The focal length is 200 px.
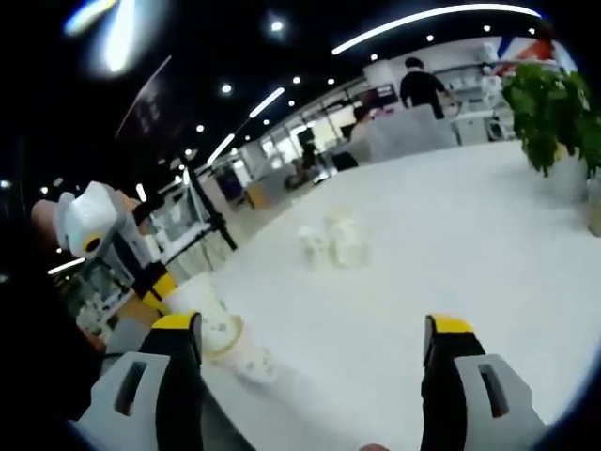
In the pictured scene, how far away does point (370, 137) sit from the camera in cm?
105.8

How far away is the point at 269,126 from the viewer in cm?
509.6

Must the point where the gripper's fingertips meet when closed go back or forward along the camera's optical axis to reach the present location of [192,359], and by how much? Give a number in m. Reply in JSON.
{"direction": "back", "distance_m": 0.064}

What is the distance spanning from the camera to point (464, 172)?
0.488m

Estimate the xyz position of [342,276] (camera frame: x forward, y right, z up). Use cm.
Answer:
(35.9, 5.8, -8.8)

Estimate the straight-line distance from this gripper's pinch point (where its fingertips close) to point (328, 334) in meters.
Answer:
0.158

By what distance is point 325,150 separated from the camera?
534.3 centimetres

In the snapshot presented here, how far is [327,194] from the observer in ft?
3.043

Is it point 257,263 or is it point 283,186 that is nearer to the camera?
point 257,263

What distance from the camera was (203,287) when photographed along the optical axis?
184 millimetres

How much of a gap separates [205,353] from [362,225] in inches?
17.46

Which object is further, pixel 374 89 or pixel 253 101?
pixel 253 101

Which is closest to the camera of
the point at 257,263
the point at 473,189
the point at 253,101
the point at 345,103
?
the point at 473,189

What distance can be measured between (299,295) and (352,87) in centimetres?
582.3

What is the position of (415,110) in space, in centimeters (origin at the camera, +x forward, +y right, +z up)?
(82.1, 55.9, 63.4)

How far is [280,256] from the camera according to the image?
0.552 m

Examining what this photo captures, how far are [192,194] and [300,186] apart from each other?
5135 mm

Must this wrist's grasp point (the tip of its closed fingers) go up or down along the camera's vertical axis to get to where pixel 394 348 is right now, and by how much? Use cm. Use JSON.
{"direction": "down", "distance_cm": 8.5}

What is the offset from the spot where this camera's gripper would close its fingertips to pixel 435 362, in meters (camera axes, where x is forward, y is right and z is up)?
(-0.062, 0.048, -0.008)

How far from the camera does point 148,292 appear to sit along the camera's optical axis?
0.171 m

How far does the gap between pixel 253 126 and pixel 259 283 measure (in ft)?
18.656

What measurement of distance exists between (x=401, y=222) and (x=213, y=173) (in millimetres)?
5788

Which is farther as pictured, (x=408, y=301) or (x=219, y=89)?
(x=219, y=89)

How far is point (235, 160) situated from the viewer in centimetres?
519.6

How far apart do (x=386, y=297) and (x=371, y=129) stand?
3.470 ft

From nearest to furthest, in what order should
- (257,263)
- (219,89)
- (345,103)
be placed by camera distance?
(257,263), (219,89), (345,103)

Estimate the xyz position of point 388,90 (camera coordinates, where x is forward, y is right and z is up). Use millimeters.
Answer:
(2250, 1134, 2031)
